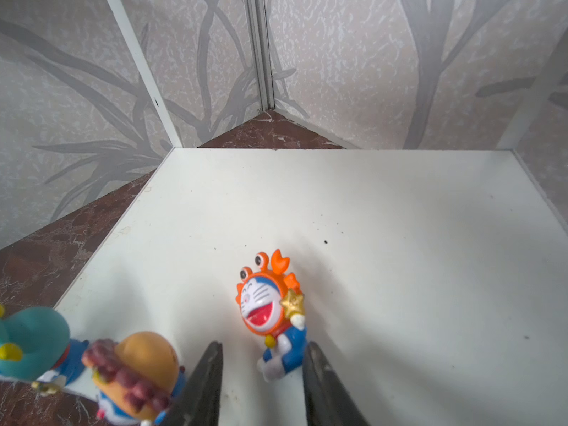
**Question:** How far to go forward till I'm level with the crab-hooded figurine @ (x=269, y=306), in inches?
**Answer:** approximately 0.4 inches

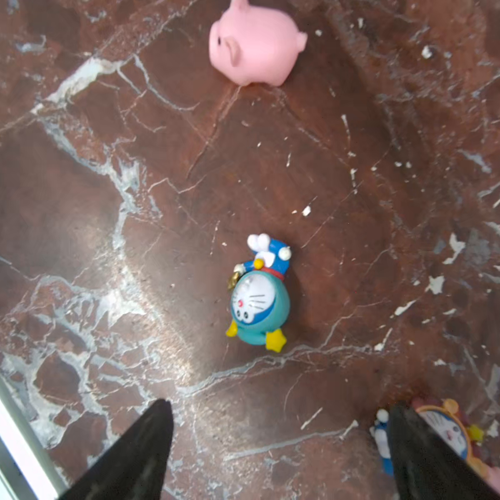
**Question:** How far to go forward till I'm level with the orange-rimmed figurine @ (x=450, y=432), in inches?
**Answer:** approximately 0.8 inches

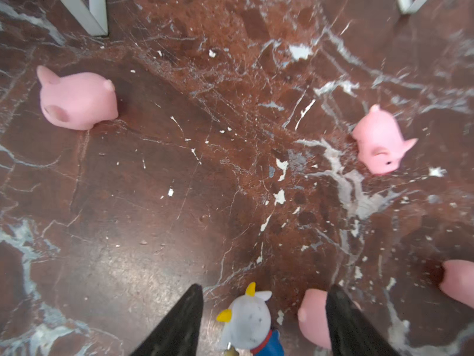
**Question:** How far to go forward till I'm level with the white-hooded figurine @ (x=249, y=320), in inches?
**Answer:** approximately 0.5 inches

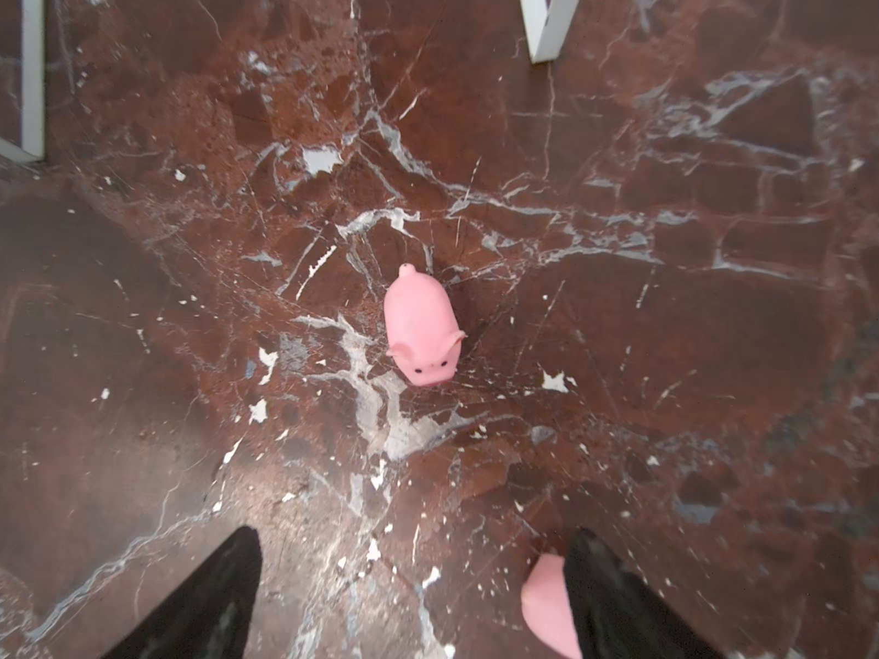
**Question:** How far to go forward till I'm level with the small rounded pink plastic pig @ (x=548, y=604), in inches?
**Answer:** approximately 0.9 inches

